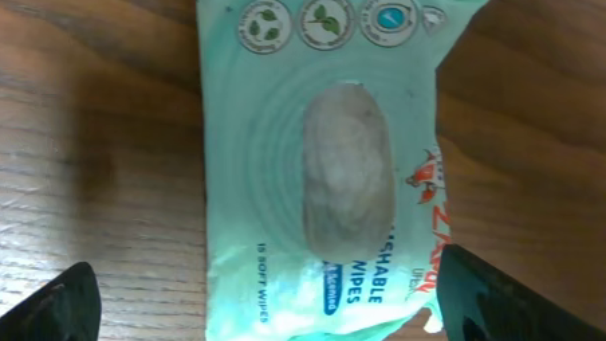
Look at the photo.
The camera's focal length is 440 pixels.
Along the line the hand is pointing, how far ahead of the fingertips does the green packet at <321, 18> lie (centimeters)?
about 3.8 cm
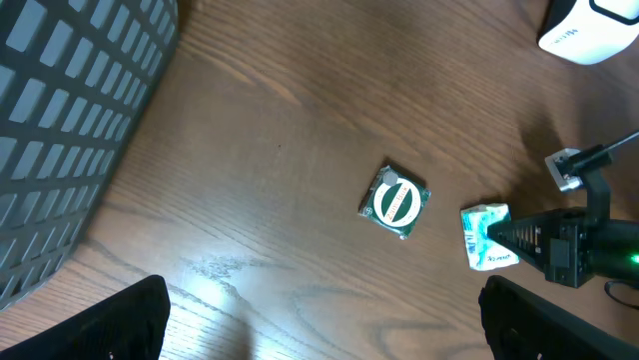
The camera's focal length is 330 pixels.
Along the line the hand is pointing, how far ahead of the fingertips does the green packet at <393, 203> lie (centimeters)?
about 25.6 cm
